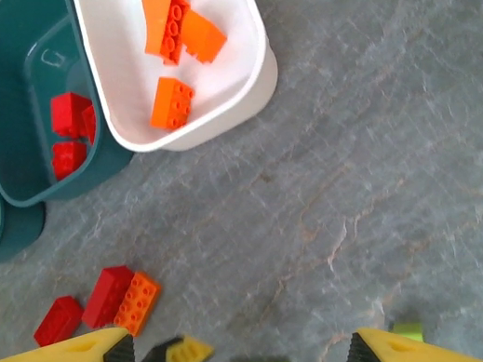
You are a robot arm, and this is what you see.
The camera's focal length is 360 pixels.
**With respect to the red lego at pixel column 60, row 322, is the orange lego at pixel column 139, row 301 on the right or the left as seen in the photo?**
right

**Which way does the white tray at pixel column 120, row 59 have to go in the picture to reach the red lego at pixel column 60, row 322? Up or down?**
down

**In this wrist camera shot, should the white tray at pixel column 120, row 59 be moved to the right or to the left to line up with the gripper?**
right

